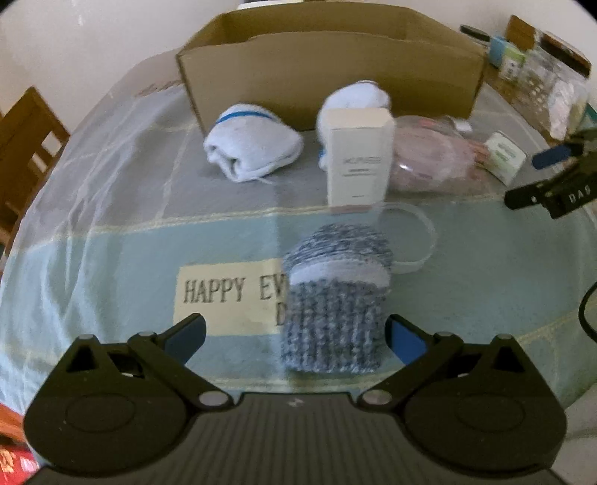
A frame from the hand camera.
Estimate the camera's range to point (212, 394). [cm] Don't use digits.

Six centimetres.

Tell me how much more distant point (358, 216) is than point (475, 341). [cm] Don't use digits.

Six centimetres.

how about point (493, 413), is it farther than 3 centimetres from the camera
Answer yes or no.

Yes.

Can you tell how far point (147, 409) is from the camera? [cm] Don't use digits.

Five centimetres.

What's the camera depth reading for point (430, 441)? [cm] Don't use digits.

Four centimetres.

